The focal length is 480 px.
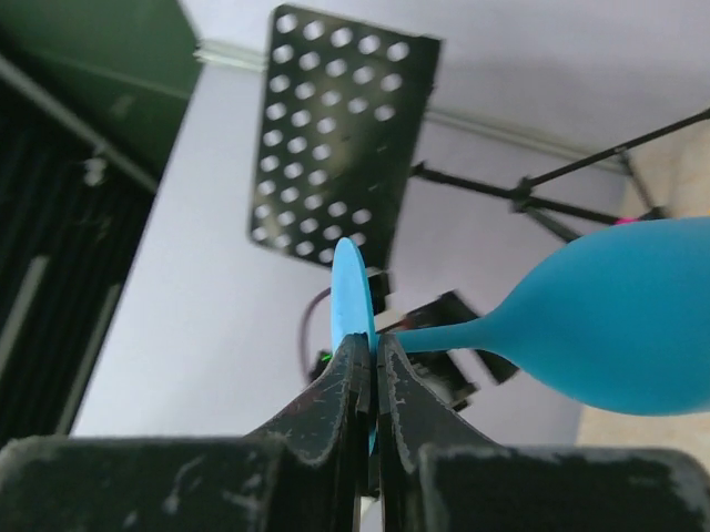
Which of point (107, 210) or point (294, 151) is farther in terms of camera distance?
point (107, 210)

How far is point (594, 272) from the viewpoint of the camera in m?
0.158

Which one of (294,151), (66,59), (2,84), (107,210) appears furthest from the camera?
(107,210)

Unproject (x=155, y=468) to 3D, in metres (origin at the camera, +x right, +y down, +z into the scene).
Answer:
(-0.013, 0.014, 0.033)

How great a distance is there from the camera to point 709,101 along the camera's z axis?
28.94 inches

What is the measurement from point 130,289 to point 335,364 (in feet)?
3.185

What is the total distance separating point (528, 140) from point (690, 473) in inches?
41.81

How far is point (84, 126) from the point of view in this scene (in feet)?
7.353

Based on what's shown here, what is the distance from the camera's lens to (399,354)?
4.55 inches

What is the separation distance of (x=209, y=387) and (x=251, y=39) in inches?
27.17

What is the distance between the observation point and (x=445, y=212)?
99.2 centimetres

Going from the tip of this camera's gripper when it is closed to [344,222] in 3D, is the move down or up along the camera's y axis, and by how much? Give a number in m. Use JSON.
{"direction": "up", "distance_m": 0.095}

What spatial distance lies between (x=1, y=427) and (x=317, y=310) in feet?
7.612

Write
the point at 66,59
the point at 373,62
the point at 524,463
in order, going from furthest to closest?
the point at 66,59 → the point at 373,62 → the point at 524,463

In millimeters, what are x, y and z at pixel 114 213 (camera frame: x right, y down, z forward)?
(-1377, -303, 2847)

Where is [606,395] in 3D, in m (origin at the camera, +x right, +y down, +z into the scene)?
(0.085, 0.044, 0.155)

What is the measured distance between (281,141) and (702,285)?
71.0 centimetres

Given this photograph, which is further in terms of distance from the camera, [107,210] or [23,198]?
[107,210]

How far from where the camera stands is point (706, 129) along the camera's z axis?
725 mm

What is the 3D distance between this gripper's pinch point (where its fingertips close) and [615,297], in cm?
8.0

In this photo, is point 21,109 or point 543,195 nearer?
point 543,195

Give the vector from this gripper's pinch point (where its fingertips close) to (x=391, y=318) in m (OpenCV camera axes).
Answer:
(0.029, 0.030, 0.315)

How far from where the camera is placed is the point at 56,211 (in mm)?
2409

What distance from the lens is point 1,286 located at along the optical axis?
222.2cm

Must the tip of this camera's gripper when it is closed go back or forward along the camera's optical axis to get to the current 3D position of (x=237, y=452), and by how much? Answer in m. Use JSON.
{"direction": "back", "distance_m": 0.116}

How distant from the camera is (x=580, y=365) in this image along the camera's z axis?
154mm

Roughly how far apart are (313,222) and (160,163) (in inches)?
81.59
